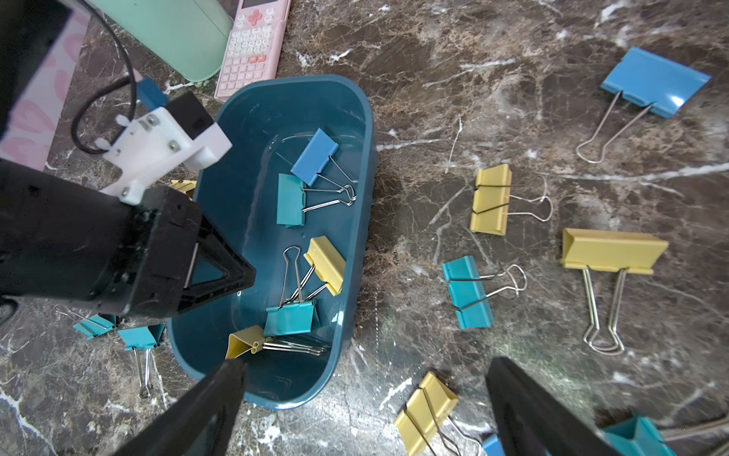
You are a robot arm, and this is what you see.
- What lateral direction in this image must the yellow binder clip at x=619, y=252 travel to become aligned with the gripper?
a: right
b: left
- b: left
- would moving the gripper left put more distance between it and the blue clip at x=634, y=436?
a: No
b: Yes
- b: Yes
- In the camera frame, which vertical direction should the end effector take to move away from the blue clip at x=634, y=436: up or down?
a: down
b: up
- b: up
